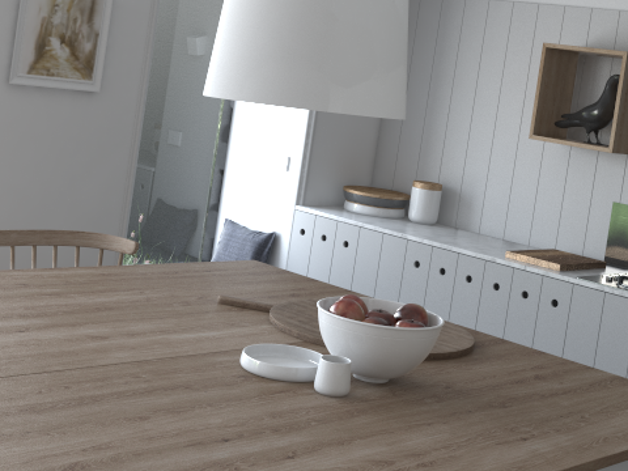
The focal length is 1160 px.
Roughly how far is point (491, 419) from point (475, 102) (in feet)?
11.3

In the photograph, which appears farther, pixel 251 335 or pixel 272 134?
pixel 272 134

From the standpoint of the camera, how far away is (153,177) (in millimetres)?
6069

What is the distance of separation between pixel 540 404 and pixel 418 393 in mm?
308

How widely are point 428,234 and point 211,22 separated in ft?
5.46

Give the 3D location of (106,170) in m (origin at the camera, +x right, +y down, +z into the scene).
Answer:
(-0.90, -0.29, 5.12)

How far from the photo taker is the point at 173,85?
603cm

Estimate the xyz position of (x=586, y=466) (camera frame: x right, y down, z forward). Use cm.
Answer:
(57, 48, 245)

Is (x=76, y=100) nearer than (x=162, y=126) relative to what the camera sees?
Yes

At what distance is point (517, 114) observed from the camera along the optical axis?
571 cm

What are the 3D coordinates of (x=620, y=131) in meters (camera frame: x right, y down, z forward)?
(1.36, -0.46, 5.05)

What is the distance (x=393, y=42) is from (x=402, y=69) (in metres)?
0.07

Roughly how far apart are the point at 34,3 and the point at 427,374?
2.54 meters

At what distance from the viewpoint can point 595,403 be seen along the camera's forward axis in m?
2.92

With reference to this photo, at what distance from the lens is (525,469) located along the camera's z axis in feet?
7.74

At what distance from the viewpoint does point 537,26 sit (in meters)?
5.62

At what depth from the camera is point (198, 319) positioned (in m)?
3.24

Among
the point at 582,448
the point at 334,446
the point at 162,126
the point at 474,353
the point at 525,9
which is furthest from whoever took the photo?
the point at 162,126

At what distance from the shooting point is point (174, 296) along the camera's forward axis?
138 inches

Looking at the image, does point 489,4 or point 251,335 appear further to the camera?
point 489,4

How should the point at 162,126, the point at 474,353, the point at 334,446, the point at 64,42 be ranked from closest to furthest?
the point at 334,446
the point at 474,353
the point at 64,42
the point at 162,126

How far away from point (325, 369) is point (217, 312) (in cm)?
76

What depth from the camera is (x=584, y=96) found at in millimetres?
5450
